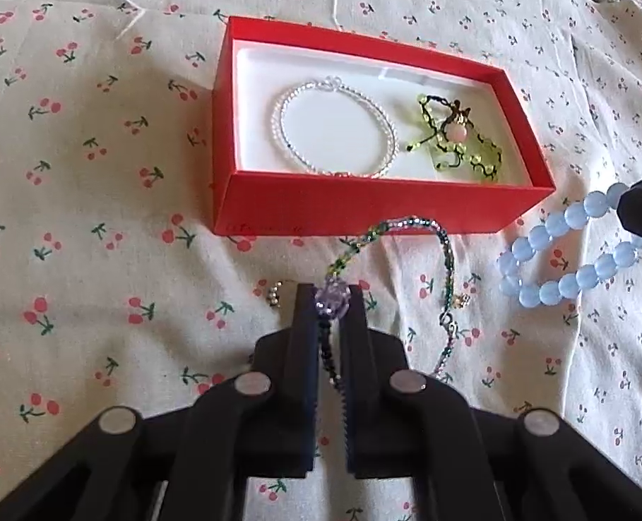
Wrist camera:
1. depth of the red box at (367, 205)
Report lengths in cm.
The red box at (367, 205) sits about 19.5 centimeters away.
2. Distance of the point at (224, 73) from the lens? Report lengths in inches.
About 7.4 inches from the camera.
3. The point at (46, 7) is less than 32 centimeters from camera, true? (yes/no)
yes
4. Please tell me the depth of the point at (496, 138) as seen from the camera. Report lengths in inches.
Close to 9.5 inches.
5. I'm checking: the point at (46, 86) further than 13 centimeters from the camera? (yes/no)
yes
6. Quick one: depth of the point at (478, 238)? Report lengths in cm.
It's about 25.9 centimeters away.
